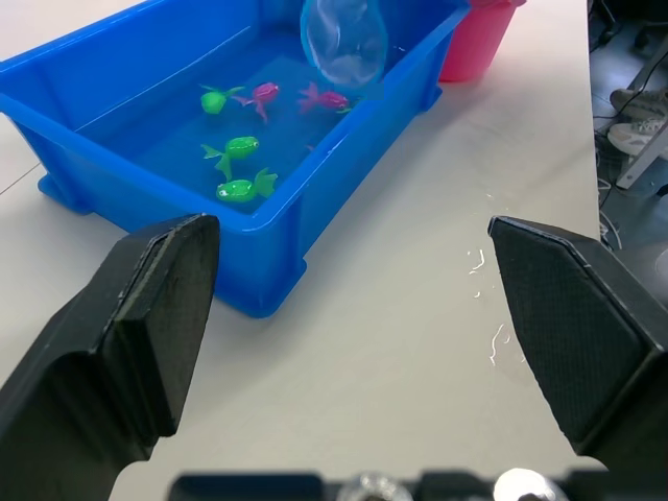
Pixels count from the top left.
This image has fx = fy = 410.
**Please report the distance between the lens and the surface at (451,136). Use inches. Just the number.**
12.6

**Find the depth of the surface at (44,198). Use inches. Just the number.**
9.6

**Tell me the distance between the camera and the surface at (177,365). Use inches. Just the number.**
2.7

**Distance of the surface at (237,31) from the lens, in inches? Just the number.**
13.1

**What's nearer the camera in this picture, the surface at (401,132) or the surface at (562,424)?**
surface at (562,424)

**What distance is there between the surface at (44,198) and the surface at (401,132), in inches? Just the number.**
9.5

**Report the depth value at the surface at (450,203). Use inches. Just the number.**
10.8

